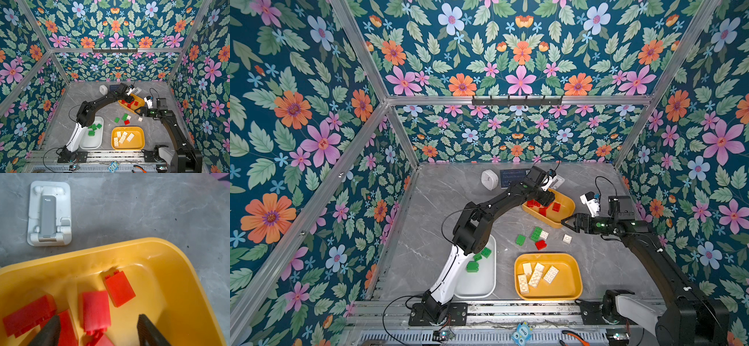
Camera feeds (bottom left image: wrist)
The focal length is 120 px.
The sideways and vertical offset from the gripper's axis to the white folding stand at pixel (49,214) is 7.7 cm left and 5.1 cm up.
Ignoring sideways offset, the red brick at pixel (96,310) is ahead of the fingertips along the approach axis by 4.4 cm.
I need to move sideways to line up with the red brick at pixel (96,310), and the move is 0.6 cm left.
